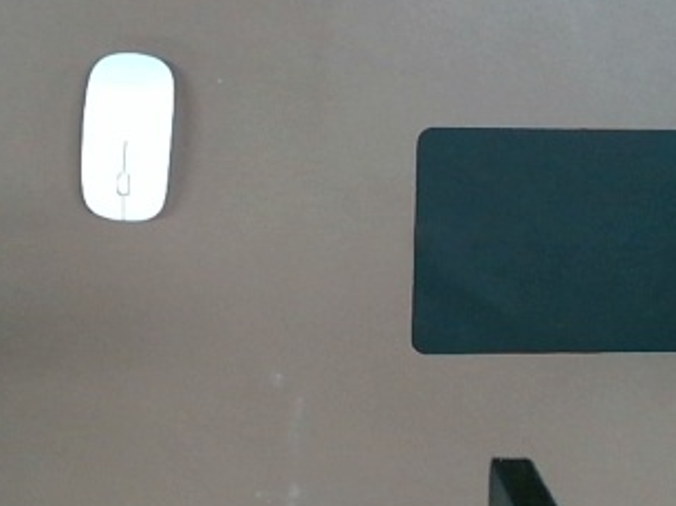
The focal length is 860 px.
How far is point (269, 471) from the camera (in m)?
0.619
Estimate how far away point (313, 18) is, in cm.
57.7
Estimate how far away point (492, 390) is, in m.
0.621
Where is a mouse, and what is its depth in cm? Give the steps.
Position in the image: (128, 106)
Edges: (127, 53), (127, 221)
Size in pixels = 221 − 53 = 168 px
Actual size ≈ 11.3 cm
Distance from the camera = focal length × actual size ÷ size in pixels = 860 × 11.3 ÷ 168 = 57.8 cm
